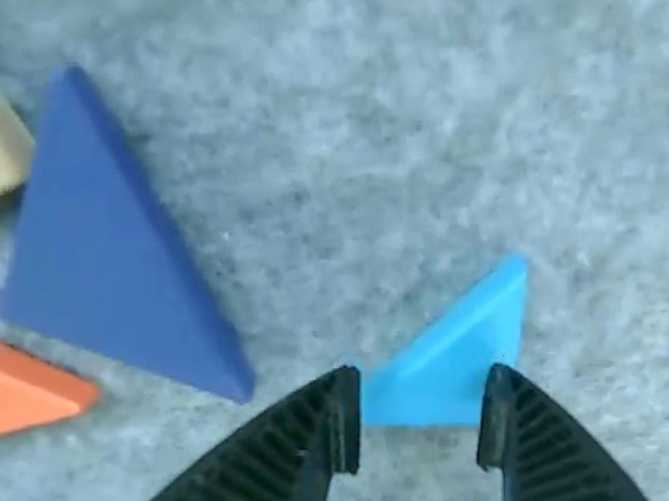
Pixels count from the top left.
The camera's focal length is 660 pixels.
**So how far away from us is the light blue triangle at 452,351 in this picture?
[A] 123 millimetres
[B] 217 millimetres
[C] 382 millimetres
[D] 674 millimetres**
A

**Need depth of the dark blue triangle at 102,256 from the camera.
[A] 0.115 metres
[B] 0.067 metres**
A

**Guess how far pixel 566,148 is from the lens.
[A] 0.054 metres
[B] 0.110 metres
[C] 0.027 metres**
B

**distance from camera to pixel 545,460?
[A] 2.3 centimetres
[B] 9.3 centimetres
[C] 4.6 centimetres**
B

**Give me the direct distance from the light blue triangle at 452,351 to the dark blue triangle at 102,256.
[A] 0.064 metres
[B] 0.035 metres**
A

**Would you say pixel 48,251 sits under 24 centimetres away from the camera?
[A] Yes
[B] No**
A

